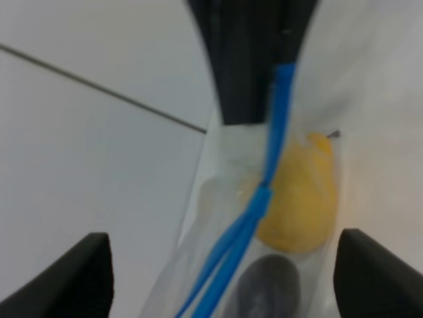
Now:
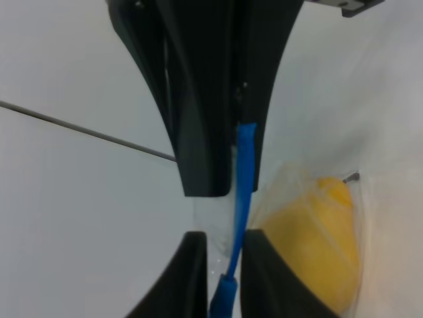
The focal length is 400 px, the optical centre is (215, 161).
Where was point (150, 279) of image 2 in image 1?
[135, 228]
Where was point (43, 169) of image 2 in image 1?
[31, 117]
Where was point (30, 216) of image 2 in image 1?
[19, 163]
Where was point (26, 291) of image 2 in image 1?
[15, 234]
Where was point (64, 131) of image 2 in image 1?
[52, 80]
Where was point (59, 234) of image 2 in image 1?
[48, 181]
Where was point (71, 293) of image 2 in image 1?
[59, 237]
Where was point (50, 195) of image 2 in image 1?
[39, 143]
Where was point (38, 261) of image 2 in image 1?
[27, 206]
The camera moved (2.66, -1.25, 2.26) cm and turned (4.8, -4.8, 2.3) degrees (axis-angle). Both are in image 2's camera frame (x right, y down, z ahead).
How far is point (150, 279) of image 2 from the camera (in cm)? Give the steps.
Match in image 1: (135, 228)
Lens distortion: small
Without the rotation = (135, 228) rotated by (-4.8, 4.8, -2.3) degrees = (172, 264)
Parallax in x = 172 - 150 = 22 px
Pixels from centre = 172 - 215 = -43 px
Depth = (focal length × move right - pixels from centre × move ahead) / parallax = (400 × 2.66 - (-43) × 2.26) / 22 = (1064 - (-97.18)) / 22 = 1161.18 / 22 = 52.8 cm
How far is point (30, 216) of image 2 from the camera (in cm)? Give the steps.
Match in image 1: (19, 163)
Lens distortion: small
Without the rotation = (19, 163) rotated by (-4.8, 4.8, -2.3) degrees = (59, 203)
Parallax in x = 59 - 30 = 29 px
Pixels from centre = 59 - 215 = -156 px
Depth = (focal length × move right - pixels from centre × move ahead) / parallax = (400 × 2.66 - (-156) × 2.26) / 29 = (1064 - (-352.56)) / 29 = 1416.56 / 29 = 48.8 cm
